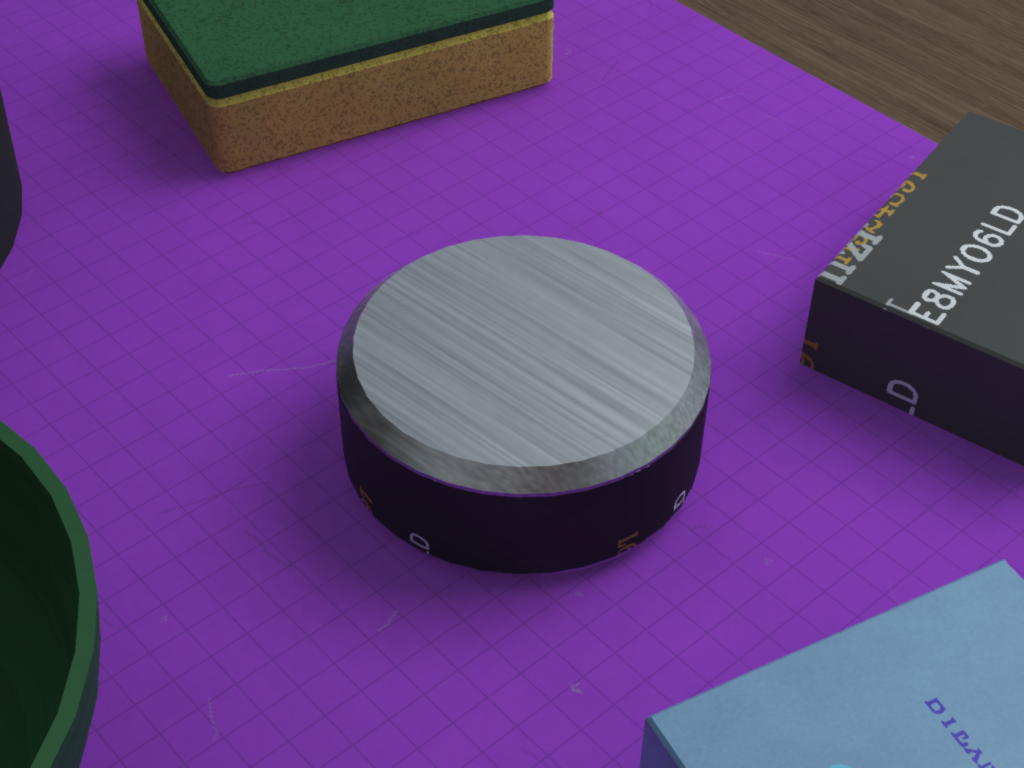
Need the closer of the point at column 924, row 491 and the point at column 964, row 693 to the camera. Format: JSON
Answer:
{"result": "point at column 964, row 693"}
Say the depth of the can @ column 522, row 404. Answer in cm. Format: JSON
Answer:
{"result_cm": 34.2}
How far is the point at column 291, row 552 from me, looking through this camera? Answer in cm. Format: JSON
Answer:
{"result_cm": 35.7}
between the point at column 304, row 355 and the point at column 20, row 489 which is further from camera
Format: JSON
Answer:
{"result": "point at column 304, row 355"}
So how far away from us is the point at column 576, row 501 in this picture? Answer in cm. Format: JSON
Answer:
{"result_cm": 33.2}
